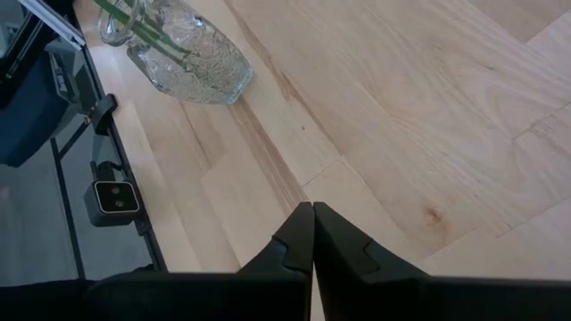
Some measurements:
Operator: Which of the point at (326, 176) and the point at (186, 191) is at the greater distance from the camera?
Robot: The point at (186, 191).
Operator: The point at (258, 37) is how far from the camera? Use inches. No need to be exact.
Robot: 12 inches.
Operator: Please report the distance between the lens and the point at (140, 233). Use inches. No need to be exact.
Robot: 14 inches.
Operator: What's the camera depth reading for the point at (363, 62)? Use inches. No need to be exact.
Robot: 10 inches.
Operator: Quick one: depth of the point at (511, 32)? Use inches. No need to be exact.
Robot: 8 inches.
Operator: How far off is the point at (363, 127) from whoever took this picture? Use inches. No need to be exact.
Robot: 9 inches.
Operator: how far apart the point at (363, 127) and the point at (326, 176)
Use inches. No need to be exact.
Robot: 2 inches.
